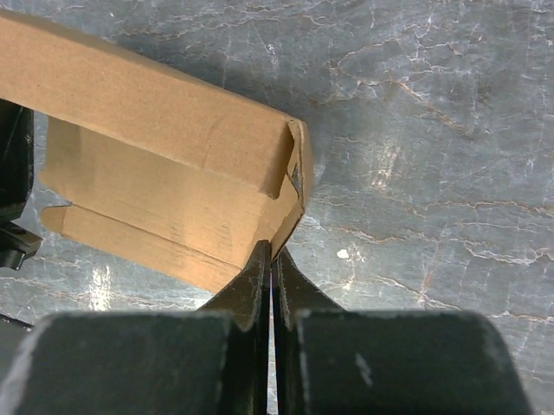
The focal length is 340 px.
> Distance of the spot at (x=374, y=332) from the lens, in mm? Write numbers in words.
Thirty-three millimetres.
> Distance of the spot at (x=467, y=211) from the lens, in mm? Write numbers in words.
One hundred ninety-one millimetres.
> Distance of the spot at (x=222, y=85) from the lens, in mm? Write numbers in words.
One hundred ninety-six millimetres.
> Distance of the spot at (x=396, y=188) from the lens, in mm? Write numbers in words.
One hundred ninety-four millimetres.
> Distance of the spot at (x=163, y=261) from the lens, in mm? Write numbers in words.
Two hundred twenty-three millimetres.
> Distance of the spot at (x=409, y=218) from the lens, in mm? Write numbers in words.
One hundred ninety-eight millimetres.
